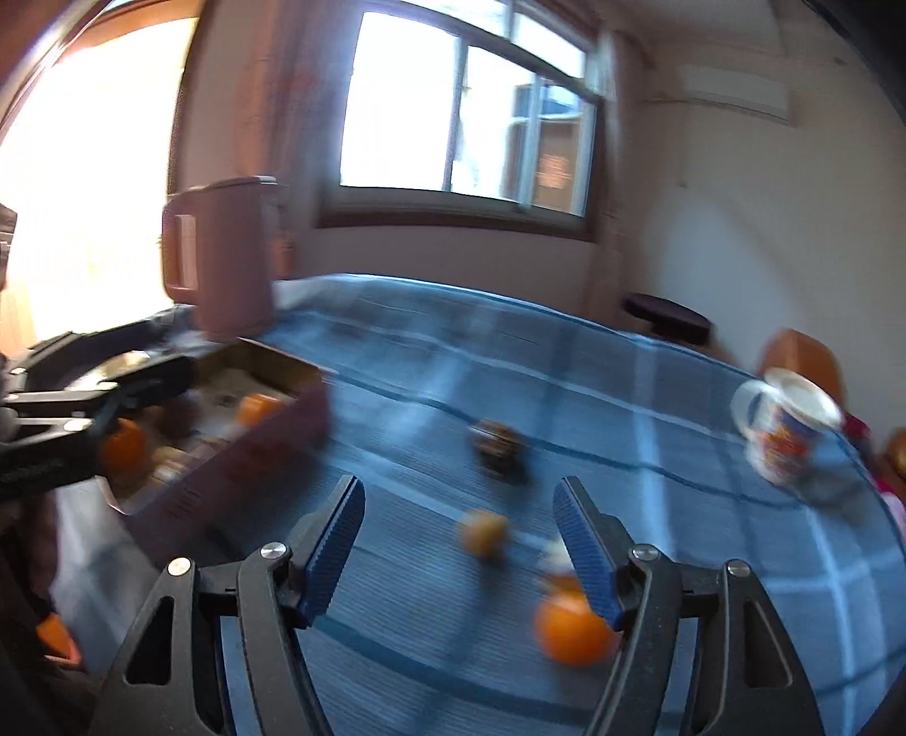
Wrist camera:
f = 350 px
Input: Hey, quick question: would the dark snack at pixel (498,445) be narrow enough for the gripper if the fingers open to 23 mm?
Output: No
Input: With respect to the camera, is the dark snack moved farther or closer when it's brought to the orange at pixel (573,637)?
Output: Closer
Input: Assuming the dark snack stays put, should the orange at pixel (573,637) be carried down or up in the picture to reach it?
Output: Up
